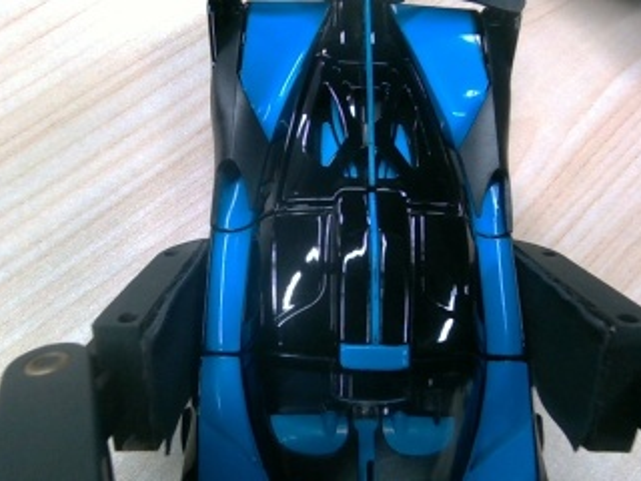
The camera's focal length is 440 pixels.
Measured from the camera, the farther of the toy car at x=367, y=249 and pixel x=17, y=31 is pixel x=17, y=31.
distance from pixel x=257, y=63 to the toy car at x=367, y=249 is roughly 4.2 cm
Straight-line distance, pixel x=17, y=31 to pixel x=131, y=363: 11.7 cm.
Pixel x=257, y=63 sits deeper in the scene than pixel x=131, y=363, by 2.1 cm.
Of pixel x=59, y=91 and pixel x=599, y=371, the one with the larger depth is pixel x=59, y=91.
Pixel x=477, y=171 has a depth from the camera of 8.2 cm.
